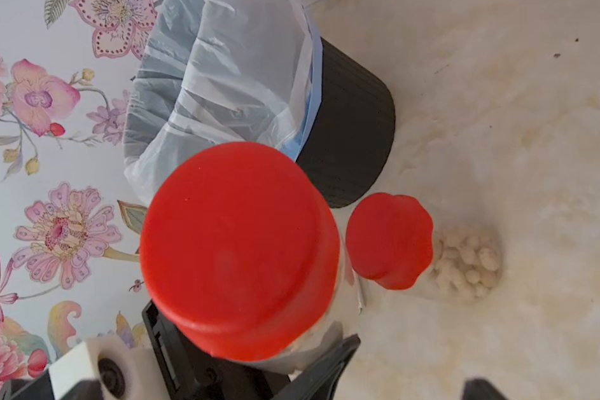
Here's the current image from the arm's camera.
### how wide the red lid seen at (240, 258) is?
approximately 0.059 metres

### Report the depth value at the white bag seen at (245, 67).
approximately 0.369 metres

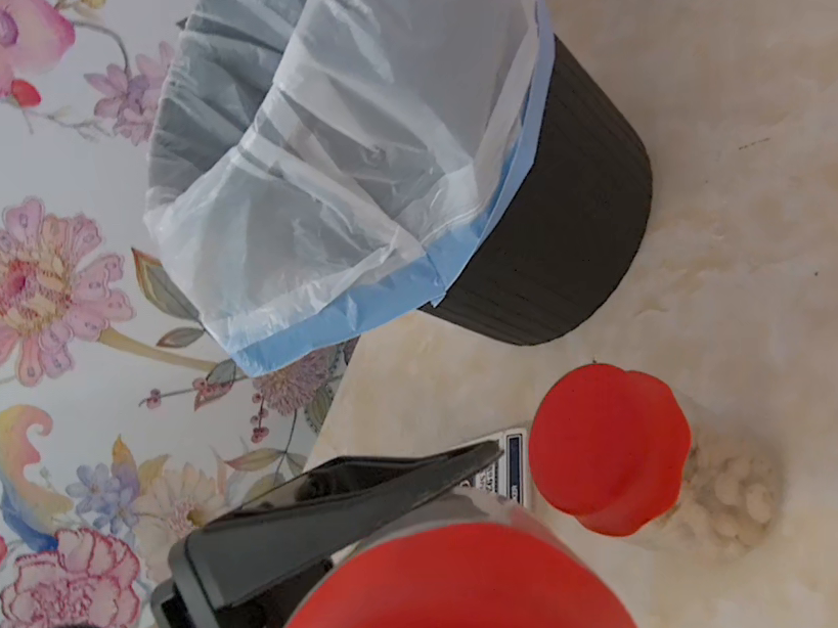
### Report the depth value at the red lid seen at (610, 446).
approximately 0.298 metres

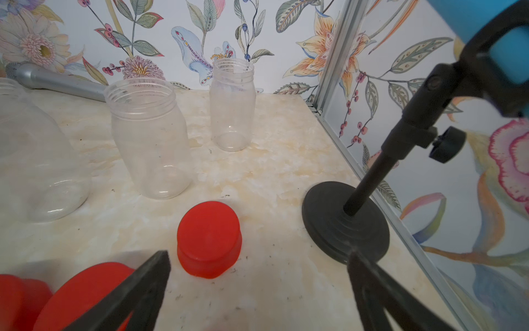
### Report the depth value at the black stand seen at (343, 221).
approximately 0.241 metres

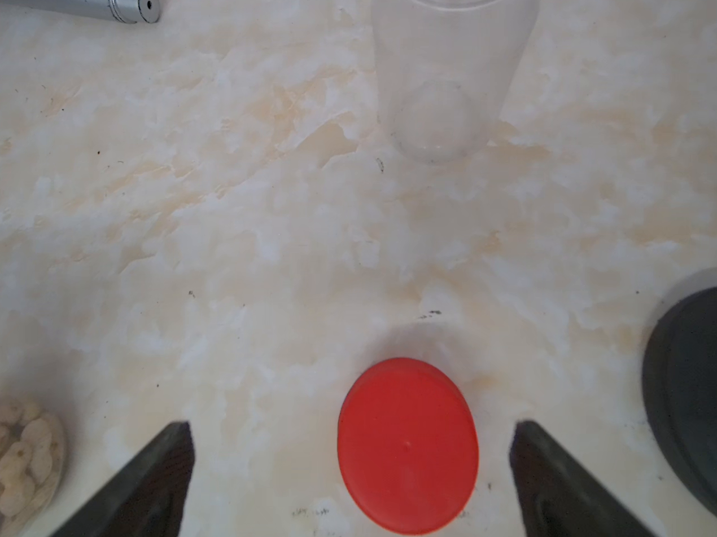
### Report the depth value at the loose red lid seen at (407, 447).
approximately 0.176 metres

